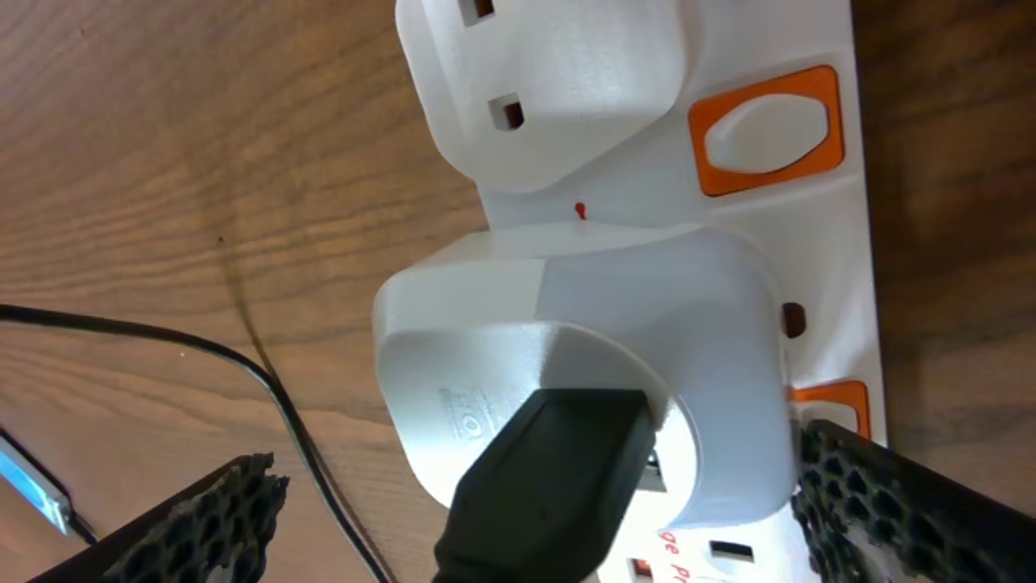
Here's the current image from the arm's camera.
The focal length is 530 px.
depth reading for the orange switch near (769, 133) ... 8.0cm
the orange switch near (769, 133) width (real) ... 1.5cm
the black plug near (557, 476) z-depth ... 5.4cm
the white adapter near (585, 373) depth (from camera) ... 6.9cm
